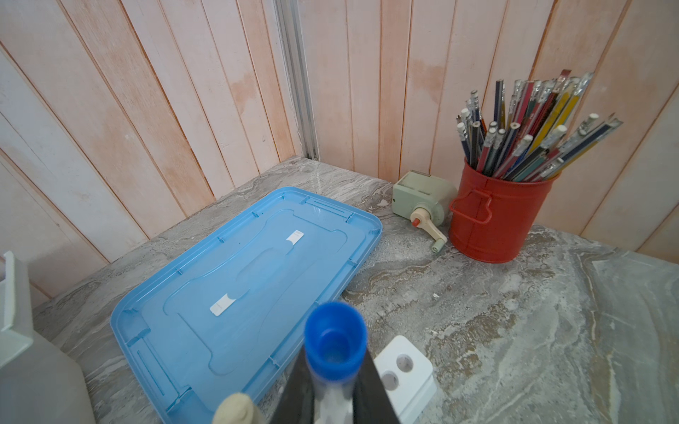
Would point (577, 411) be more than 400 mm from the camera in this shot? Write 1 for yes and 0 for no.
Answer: 0
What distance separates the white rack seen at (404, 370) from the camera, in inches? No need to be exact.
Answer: The distance from the camera to the white rack seen at (404, 370) is 8 in.
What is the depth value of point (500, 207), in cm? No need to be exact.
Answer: Along the camera's viewing axis, point (500, 207) is 27 cm out.
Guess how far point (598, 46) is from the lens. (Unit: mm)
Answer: Point (598, 46) lies at roughly 291 mm from the camera.
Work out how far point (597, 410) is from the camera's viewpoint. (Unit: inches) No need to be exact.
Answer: The z-distance from the camera to point (597, 410) is 8 in.
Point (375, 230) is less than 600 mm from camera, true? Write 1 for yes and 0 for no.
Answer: 1
